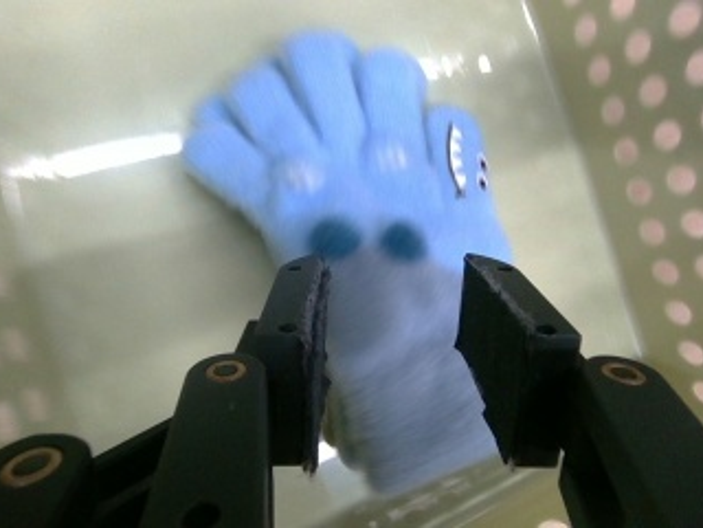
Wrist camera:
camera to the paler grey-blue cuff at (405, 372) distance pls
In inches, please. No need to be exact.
around 5 inches
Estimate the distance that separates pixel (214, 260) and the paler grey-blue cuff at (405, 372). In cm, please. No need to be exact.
around 7 centimeters
